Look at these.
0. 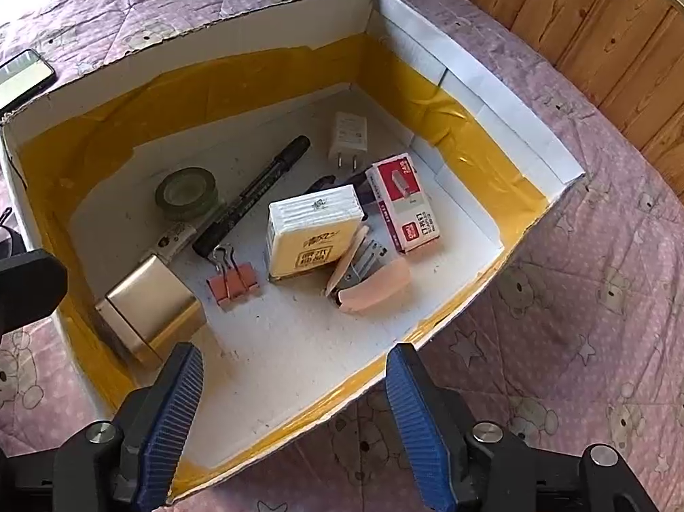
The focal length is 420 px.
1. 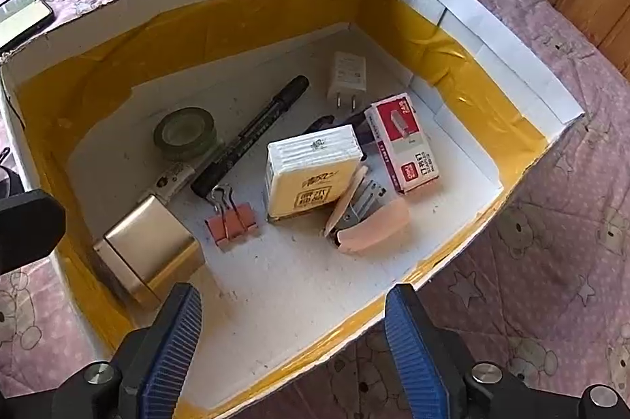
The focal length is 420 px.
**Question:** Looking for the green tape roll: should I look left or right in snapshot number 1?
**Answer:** left

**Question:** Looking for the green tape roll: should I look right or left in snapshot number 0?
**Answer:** left

